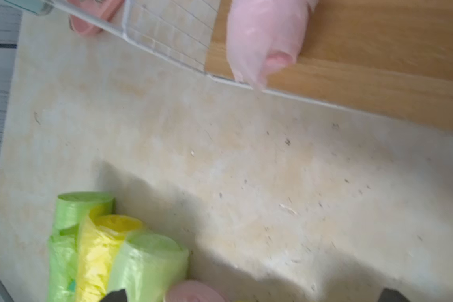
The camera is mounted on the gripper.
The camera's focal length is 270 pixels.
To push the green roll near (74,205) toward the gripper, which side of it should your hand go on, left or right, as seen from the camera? left
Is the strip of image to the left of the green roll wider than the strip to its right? no
